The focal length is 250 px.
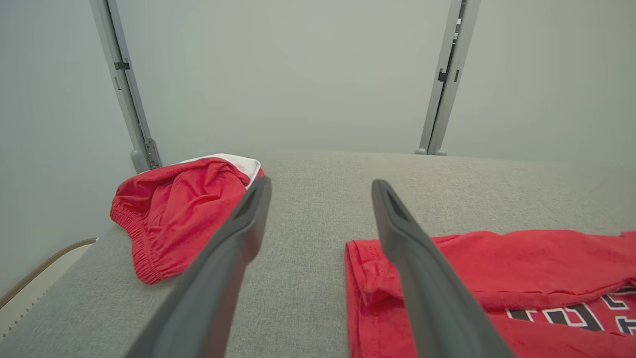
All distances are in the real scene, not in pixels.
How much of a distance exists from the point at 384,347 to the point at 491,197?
289 mm

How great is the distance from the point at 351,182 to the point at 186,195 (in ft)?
0.77

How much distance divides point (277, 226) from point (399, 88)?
0.67 metres

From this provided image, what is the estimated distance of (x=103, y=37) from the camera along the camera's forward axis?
631mm

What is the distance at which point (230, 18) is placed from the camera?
0.71 metres

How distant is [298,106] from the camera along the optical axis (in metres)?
0.83

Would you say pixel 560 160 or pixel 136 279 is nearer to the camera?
pixel 136 279

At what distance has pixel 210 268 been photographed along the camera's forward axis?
0.219 ft

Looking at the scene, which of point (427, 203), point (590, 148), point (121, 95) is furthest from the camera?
point (590, 148)

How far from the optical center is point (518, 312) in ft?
0.73

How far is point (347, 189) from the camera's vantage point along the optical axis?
38.2cm

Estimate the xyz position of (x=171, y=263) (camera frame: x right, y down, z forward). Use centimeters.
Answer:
(-13.8, 7.9, 23.4)

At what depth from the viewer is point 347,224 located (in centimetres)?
31.4

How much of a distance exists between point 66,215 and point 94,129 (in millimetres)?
228

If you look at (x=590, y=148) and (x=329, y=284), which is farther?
(x=590, y=148)

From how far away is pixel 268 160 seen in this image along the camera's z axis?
46.9cm

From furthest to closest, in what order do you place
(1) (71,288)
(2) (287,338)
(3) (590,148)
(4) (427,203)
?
(3) (590,148), (4) (427,203), (1) (71,288), (2) (287,338)

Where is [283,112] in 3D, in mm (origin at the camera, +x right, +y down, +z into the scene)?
(-115, -225, 841)

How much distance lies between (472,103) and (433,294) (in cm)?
90.6

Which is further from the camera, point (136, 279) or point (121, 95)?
point (121, 95)

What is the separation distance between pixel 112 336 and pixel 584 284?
0.42 m

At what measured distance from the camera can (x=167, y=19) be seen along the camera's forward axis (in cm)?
71.1

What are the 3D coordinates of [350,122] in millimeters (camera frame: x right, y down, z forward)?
(109, -190, 851)
